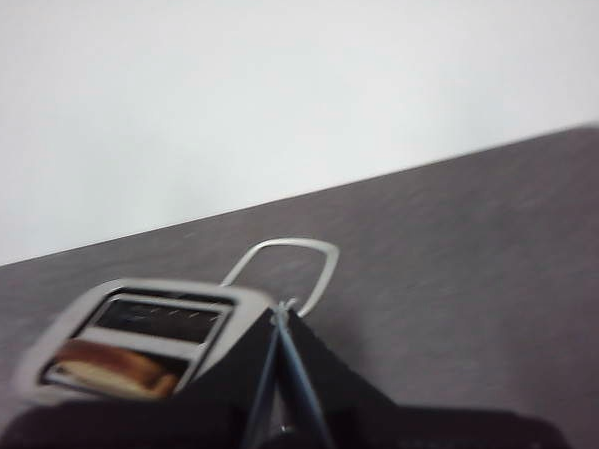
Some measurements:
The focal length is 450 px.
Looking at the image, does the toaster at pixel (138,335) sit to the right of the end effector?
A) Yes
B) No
B
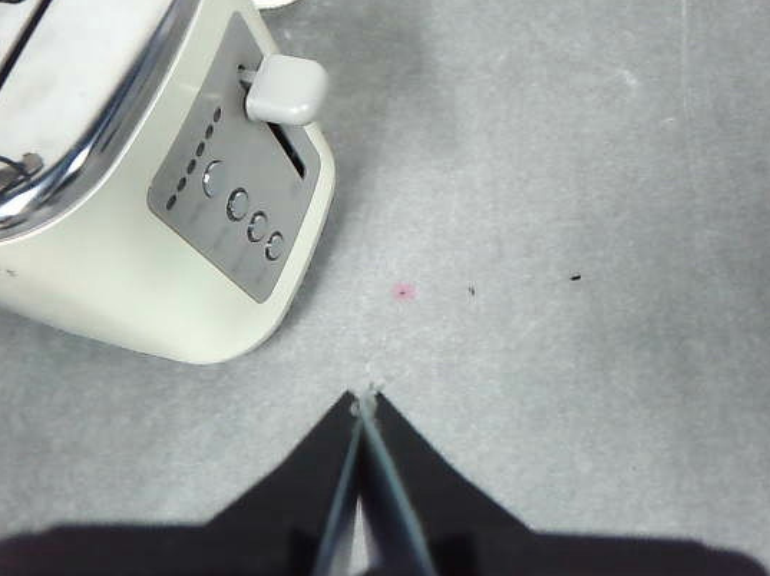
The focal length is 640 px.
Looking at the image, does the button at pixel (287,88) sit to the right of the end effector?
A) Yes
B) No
B
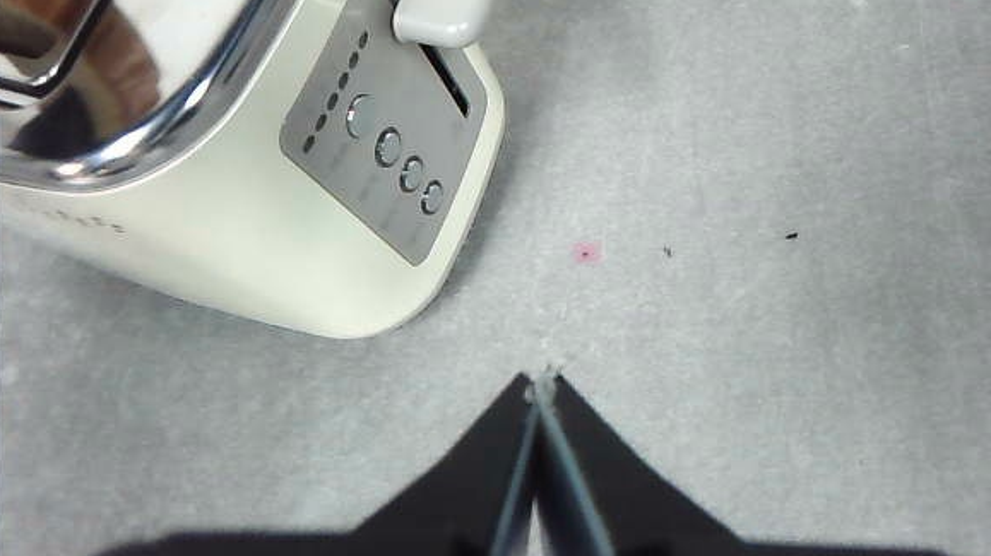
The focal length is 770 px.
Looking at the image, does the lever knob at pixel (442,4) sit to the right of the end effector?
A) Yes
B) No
B
